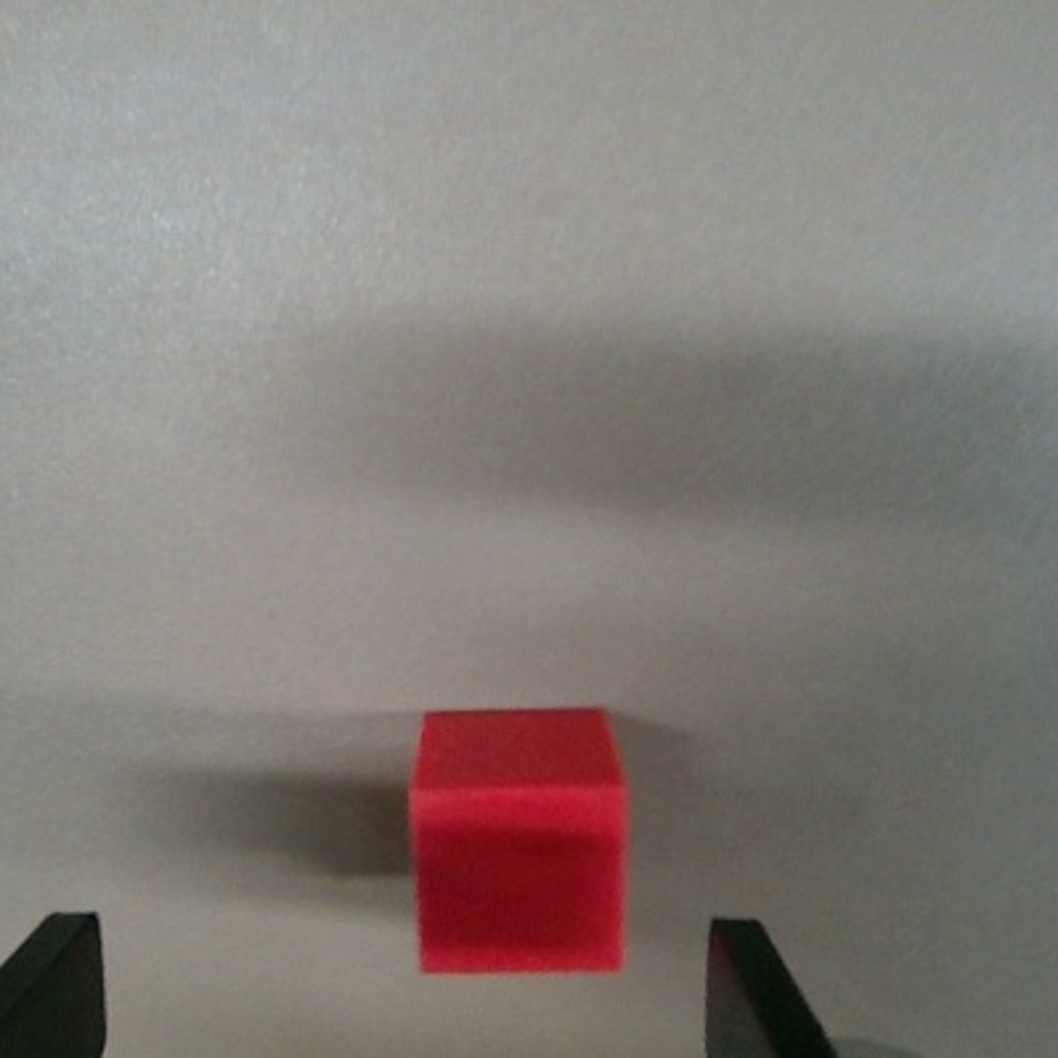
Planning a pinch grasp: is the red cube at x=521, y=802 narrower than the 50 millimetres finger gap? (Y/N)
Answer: Y
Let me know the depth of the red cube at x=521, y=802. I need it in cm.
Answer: 15.4 centimetres
